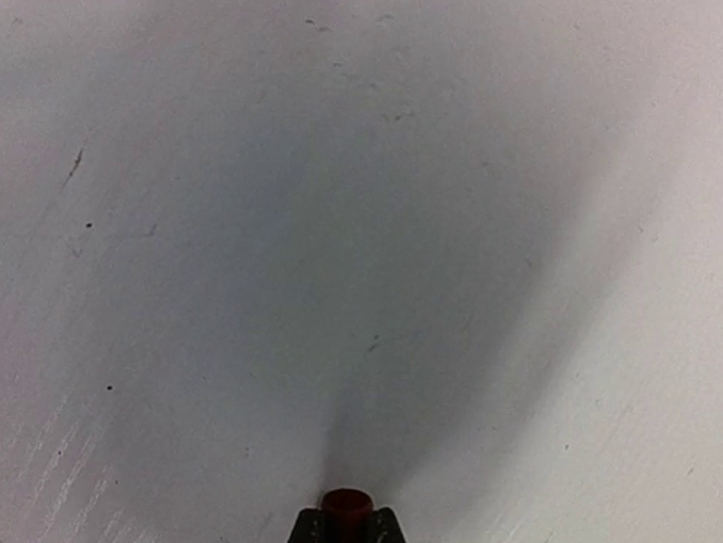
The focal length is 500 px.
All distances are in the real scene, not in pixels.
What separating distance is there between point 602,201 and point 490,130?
0.108 feet

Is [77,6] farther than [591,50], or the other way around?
[591,50]

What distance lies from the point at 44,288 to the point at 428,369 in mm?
82

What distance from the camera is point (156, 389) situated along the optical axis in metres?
0.093

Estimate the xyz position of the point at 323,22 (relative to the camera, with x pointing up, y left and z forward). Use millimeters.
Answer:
(51, 8, 94)

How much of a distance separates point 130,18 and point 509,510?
0.142 metres

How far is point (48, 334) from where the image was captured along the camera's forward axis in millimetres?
88

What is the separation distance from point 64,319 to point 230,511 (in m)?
0.054

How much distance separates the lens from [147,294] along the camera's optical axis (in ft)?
0.300

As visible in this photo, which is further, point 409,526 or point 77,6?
point 409,526

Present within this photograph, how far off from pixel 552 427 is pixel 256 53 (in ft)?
0.348

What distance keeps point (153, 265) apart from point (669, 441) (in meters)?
0.140

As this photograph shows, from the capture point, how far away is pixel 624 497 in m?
0.115

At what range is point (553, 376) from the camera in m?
0.108

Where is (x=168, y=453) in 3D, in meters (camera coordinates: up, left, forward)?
(-0.038, 0.041, 0.094)

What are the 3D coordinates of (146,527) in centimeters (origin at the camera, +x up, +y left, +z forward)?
(-5.8, 4.8, 9.4)

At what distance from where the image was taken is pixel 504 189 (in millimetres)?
102

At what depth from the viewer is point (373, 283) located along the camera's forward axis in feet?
0.325

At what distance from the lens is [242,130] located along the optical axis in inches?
3.64

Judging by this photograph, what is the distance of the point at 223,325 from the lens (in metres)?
0.094
